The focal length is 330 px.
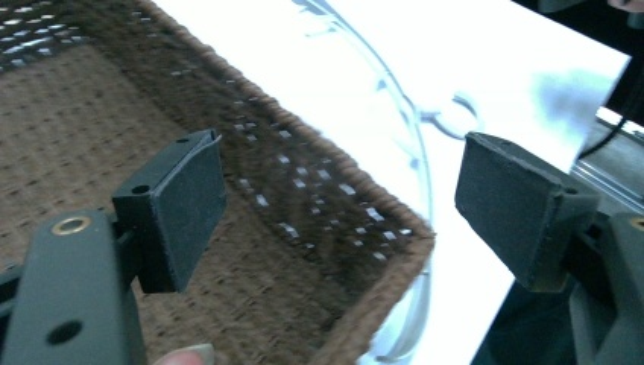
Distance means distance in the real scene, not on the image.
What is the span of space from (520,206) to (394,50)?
0.353 m

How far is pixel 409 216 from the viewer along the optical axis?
13.2 cm

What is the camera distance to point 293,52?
1.191 ft

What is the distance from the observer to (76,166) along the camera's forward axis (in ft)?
0.833

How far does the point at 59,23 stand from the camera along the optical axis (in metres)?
0.314

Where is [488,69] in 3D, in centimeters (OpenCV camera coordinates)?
(20.6, -13.8, 40.1)

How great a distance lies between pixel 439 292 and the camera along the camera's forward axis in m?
0.236

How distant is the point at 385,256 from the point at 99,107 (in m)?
0.278

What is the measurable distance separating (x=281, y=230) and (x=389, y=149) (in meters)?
0.128

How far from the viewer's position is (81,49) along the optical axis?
31.9cm

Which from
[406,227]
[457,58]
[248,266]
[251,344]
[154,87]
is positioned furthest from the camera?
[457,58]

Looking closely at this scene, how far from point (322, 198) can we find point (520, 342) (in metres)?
0.261

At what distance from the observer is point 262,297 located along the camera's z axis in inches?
8.62

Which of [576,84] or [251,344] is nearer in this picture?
[251,344]

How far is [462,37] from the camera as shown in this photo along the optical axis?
0.437 meters

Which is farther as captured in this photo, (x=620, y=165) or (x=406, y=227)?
(x=620, y=165)

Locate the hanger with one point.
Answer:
(421, 152)

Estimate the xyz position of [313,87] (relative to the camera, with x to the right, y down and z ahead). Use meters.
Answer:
(-0.007, -0.096, 0.336)
